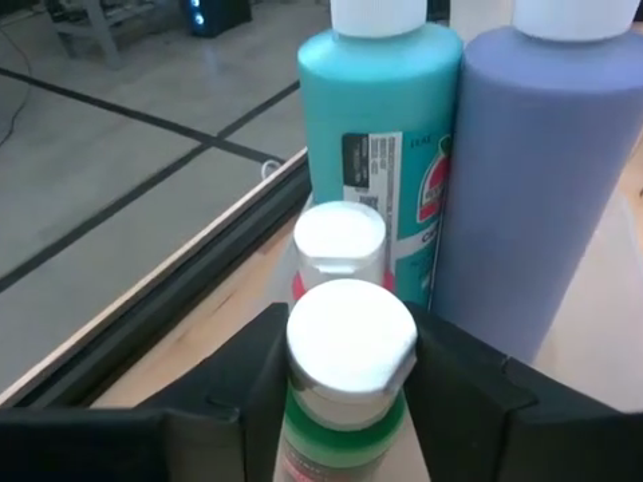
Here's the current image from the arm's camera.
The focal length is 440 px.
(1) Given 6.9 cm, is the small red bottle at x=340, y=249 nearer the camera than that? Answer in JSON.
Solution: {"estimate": false}
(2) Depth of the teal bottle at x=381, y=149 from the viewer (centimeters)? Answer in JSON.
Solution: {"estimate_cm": 13.0}
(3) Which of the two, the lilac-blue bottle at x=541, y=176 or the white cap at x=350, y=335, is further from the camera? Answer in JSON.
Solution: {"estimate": "lilac-blue bottle"}
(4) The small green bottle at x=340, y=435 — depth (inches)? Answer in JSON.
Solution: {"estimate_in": 3.9}
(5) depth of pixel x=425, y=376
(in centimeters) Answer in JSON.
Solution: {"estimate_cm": 8.5}
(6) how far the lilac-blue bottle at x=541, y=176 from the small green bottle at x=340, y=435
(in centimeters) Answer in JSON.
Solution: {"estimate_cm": 8.8}
